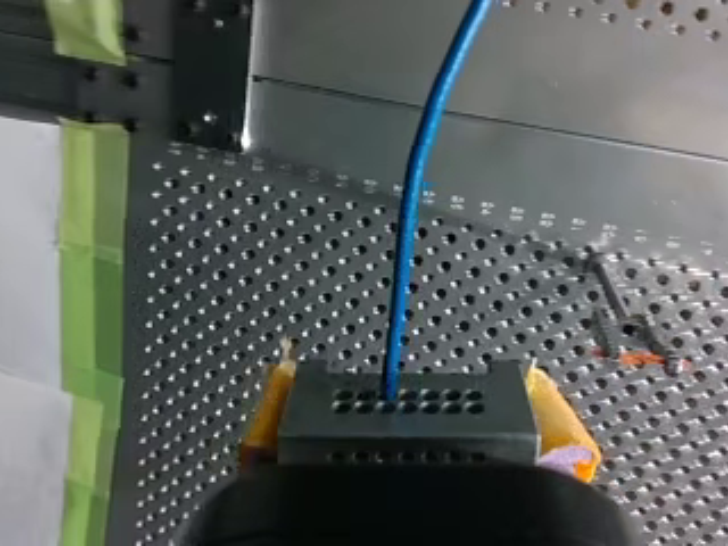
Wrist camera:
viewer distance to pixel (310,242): 19.0 inches
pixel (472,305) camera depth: 18.5 inches
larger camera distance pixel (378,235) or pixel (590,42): pixel (378,235)
